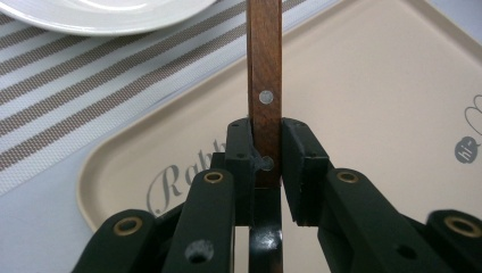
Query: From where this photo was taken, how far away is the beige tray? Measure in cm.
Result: 23.0 centimeters.
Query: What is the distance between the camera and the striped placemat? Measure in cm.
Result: 18.0 centimeters.
